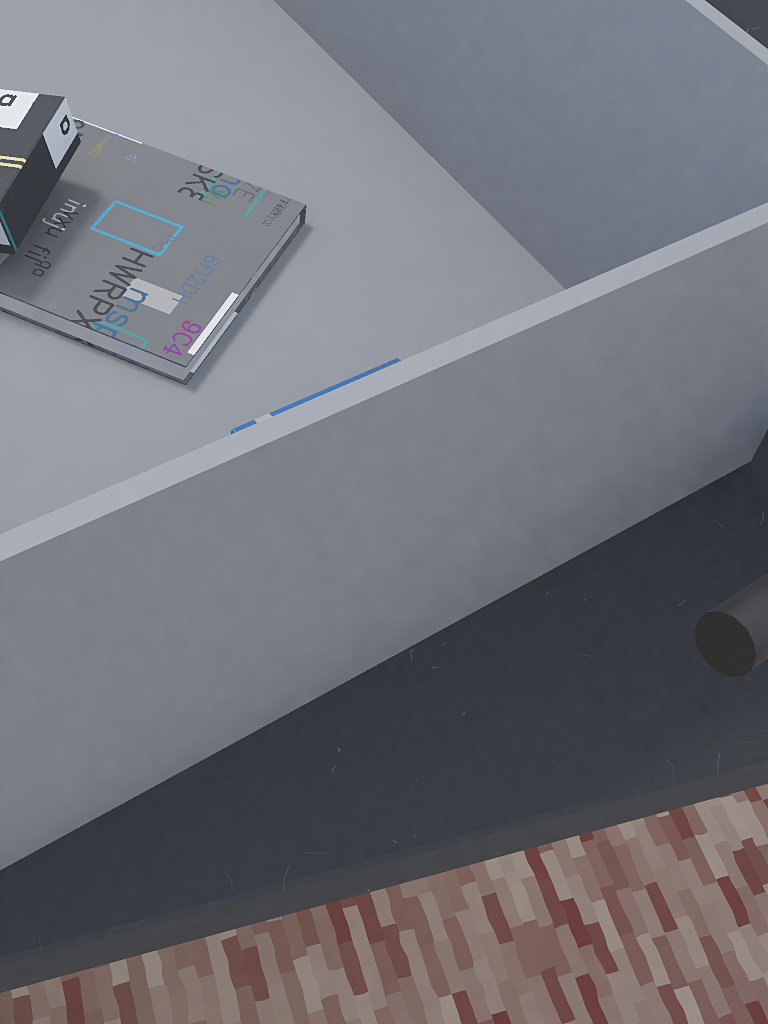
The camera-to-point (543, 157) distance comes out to 0.630 metres.
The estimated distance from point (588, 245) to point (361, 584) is 0.251 metres.
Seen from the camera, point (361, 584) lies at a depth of 0.459 metres.
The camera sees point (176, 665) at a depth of 0.422 metres.
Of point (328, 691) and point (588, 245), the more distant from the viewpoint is point (588, 245).
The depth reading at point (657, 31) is 0.537 metres.
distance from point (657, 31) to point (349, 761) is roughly 0.315 metres
